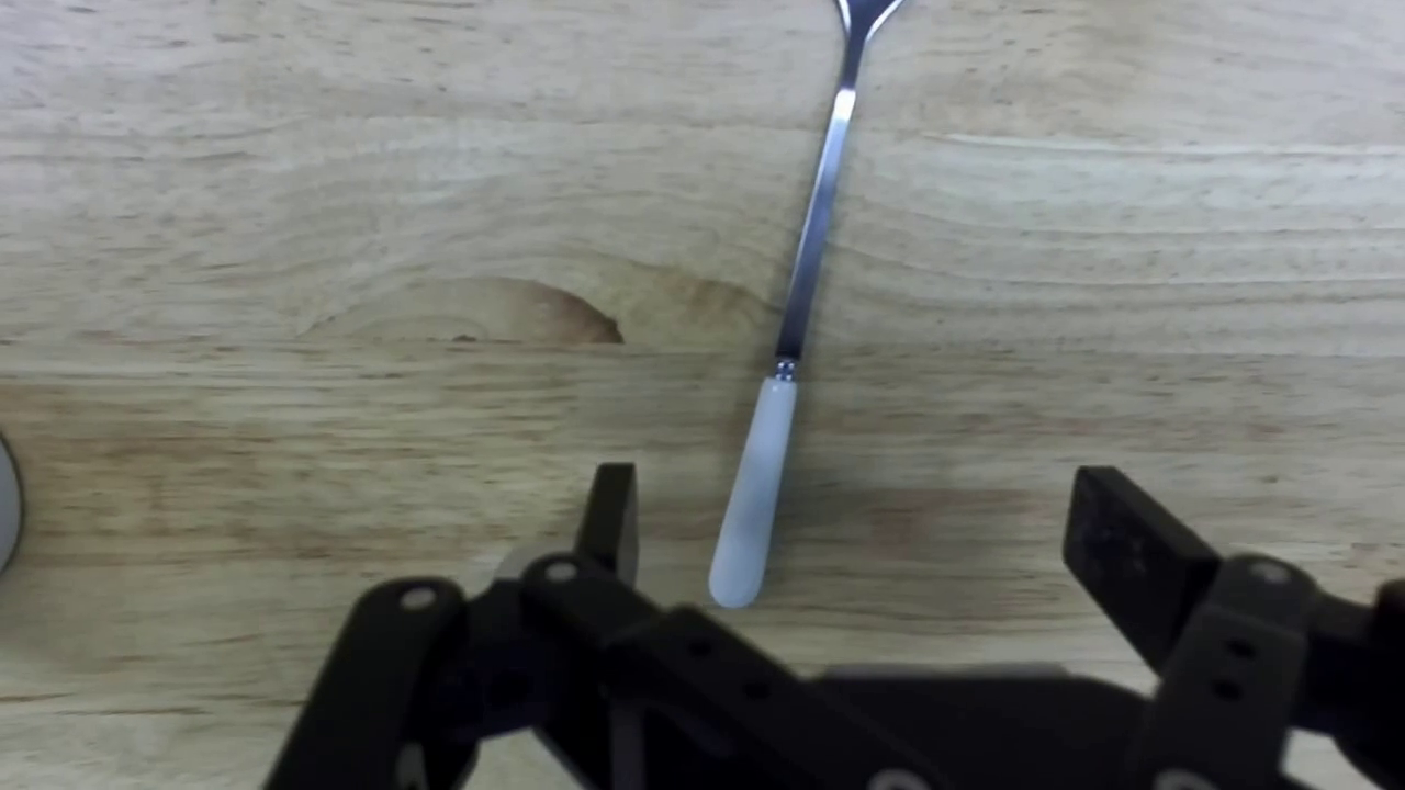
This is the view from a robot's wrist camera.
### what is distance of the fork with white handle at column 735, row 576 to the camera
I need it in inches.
8.1 inches

